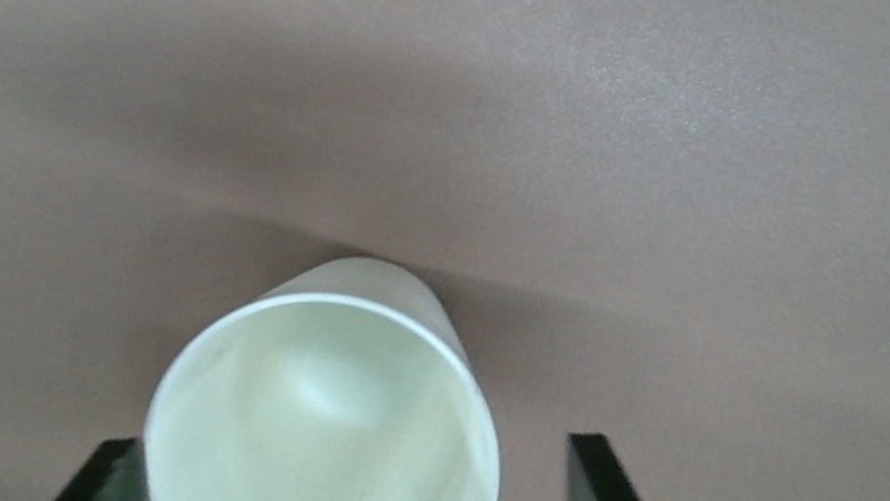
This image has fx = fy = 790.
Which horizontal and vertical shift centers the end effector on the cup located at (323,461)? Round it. 1 centimetre to the left, then 3 centimetres down
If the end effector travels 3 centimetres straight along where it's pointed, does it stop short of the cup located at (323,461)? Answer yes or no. yes
